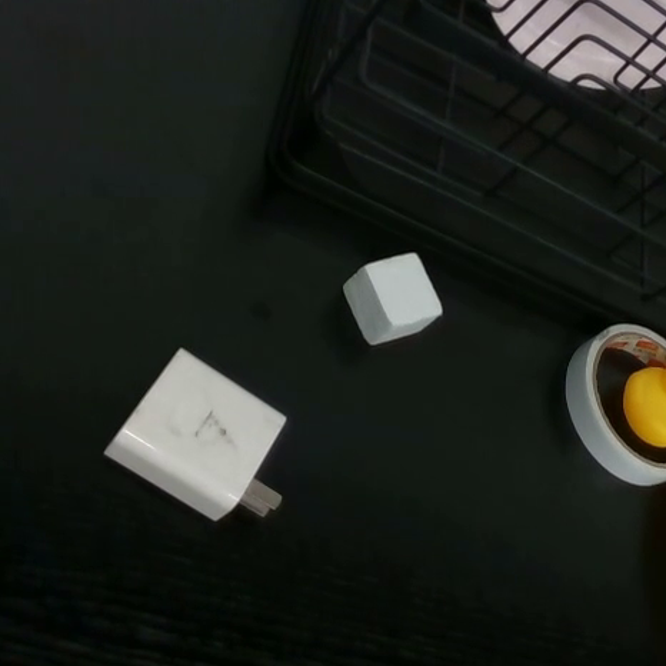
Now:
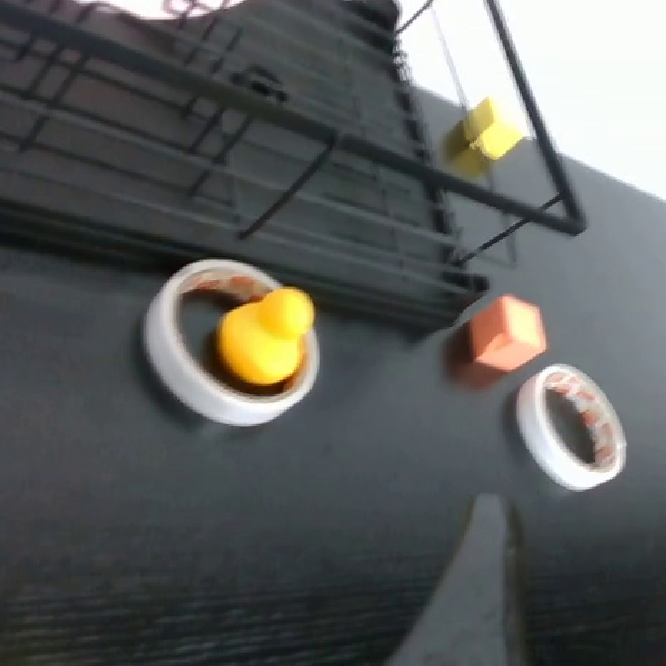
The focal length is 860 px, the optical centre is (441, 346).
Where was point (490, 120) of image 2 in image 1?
out of view
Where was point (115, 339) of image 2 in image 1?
[528, 373]
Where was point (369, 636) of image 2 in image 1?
out of view
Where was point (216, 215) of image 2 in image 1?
[627, 276]
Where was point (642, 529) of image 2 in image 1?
out of view
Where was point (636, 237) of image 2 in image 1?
out of view
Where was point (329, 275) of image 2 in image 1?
out of view
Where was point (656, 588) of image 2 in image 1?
out of view
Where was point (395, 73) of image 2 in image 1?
out of view
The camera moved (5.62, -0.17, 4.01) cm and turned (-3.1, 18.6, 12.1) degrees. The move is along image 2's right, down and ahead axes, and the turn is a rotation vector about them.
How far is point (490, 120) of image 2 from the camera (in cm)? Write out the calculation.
Same point in image 1: out of view, so can't triangulate
Depth by eye ~ 79.7 cm
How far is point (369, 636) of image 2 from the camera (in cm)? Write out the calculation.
Same point in image 1: out of view, so can't triangulate
Depth by eye ~ 44.8 cm
